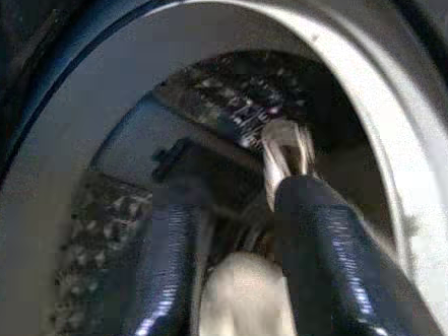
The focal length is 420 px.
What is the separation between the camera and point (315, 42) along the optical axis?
20.8 centimetres

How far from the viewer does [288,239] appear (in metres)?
0.079

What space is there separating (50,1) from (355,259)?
1.192 feet

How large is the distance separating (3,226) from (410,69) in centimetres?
37.2

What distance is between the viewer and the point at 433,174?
0.151m

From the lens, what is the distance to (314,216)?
0.244 feet

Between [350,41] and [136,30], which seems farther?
[136,30]

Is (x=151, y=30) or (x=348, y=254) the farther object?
(x=151, y=30)

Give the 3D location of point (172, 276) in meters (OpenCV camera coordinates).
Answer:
(-0.008, 0.017, 0.064)

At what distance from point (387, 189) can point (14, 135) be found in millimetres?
354

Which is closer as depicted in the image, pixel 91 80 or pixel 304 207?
pixel 304 207

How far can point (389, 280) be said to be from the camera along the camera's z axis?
63mm

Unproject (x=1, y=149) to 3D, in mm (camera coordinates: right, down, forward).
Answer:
(-215, -17, 385)

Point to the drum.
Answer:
[221, 104]

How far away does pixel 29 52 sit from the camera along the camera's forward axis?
367 mm

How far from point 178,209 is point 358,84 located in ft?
0.445

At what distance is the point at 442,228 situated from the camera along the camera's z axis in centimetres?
14.2

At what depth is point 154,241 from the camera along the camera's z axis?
6.9cm
